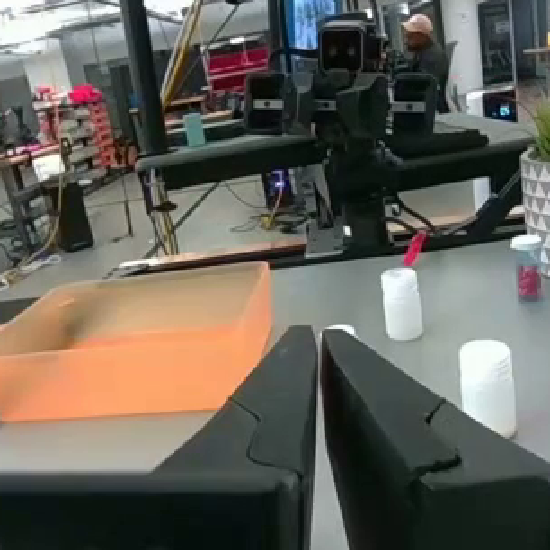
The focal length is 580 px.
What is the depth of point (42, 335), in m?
0.543
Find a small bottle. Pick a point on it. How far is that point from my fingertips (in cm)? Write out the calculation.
Where the fingertips would meet: pixel (319, 352), depth ≈ 11.0 cm
Small bottle: pixel (525, 281), depth ≈ 52.1 cm
Ahead = object depth − fingertip depth = 52.1 − 11.0 = 41.1 cm
Right of the fingertips ≈ 22.3 cm
Down from the fingertips ≈ 0.9 cm
Straight-line distance = √(ahead² + right² + down²) = √(41.1² + 22.3² + 0.9²) = 46.8 cm
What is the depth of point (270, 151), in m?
0.755
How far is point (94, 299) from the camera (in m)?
0.576
